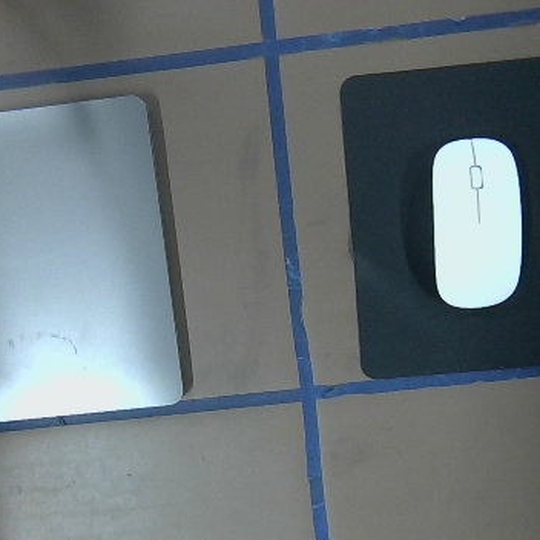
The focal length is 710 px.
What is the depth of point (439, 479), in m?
0.525
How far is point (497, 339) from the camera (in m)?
0.508
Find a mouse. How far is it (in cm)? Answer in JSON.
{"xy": [477, 229], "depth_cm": 47.3}
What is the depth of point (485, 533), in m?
0.530
